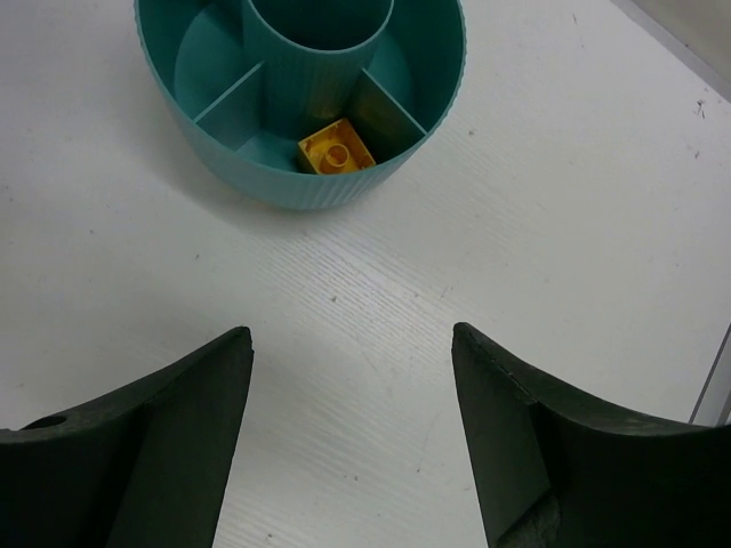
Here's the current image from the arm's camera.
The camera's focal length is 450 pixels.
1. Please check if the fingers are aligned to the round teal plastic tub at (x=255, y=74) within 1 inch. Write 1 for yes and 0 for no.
0
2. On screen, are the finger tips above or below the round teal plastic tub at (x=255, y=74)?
below
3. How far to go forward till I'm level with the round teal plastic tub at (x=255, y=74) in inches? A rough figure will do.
about 4 inches
